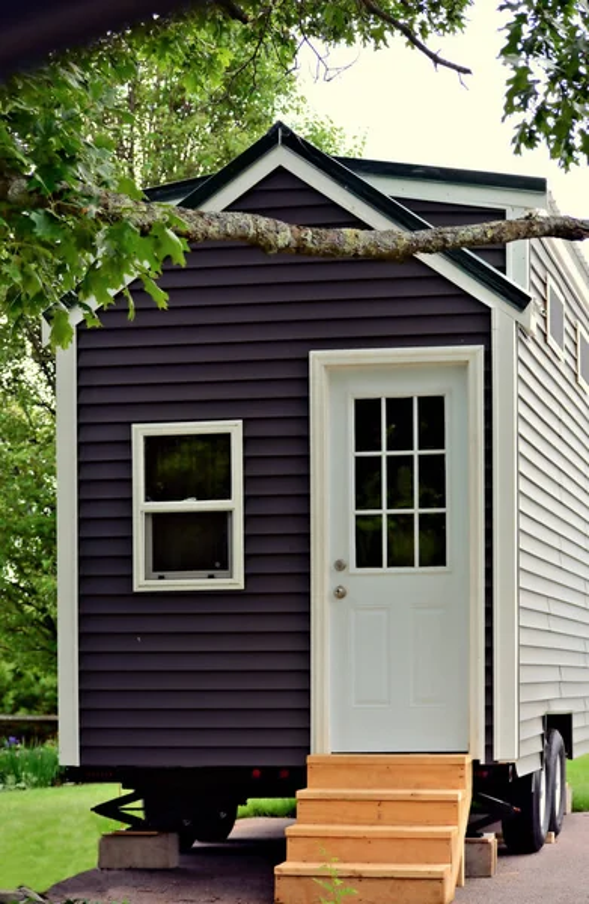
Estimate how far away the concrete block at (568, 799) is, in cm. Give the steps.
Edges: (568, 784), (567, 815)
Actual size ≈ 24.9 cm
Apparent size = √((568 - 567)² + (815 - 784)²) = 31 px
Focal length ≈ 1360 px
Distance = focal length · actual size / apparent size = 1360 · 24.9 / 31 = 1092.4 cm
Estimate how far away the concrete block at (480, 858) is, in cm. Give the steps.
Edges: (486, 833), (486, 878)
Actual size ≈ 26.0 cm
Apparent size = 878 - 833 = 45 px
Distance = focal length · actual size / apparent size = 1360 · 26.0 / 45 = 785.8 cm
